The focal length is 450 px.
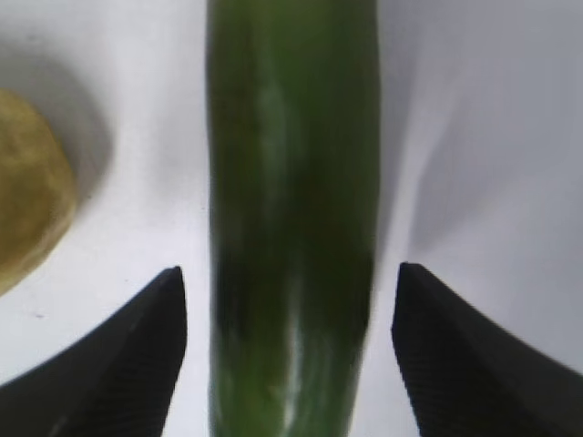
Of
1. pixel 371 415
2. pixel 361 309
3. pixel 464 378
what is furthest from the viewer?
pixel 371 415

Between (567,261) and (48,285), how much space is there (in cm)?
16.9

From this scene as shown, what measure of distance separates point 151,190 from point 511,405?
11.4cm

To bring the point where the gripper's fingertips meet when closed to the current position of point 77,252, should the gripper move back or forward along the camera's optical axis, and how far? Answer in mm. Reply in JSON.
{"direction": "forward", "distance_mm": 31}

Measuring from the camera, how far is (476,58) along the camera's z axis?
4.82 inches

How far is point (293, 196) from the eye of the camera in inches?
3.78

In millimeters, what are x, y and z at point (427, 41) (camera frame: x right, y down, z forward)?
(37, -44, 123)

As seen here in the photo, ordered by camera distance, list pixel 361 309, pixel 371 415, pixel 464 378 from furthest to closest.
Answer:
pixel 371 415 → pixel 361 309 → pixel 464 378

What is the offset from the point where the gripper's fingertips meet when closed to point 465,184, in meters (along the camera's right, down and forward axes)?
(0.052, -0.031, 0.011)

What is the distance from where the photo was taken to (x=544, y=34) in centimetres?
11.9

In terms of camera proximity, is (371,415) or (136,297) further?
(371,415)

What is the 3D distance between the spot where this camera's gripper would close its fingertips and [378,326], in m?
0.044

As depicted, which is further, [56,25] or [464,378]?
[56,25]

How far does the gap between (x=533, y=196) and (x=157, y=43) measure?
11.7 centimetres

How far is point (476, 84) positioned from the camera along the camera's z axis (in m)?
0.124

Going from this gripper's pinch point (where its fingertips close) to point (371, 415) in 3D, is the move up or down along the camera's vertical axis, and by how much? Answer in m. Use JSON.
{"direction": "down", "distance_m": 0.052}

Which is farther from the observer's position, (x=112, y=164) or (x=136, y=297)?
(x=112, y=164)

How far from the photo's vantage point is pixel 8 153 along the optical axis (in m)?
0.109

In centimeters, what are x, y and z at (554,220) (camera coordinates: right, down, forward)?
(7.6, 0.5, 13.2)

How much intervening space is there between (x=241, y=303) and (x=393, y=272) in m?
0.059

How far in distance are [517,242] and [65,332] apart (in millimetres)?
158

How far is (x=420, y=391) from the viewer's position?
101 mm

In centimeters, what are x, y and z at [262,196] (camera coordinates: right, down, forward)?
(-0.7, -0.1, 9.7)

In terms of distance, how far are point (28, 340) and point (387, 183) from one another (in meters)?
0.143

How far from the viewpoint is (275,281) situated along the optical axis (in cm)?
10.0

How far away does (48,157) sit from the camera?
0.120 m

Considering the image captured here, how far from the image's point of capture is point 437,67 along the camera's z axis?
0.124 meters
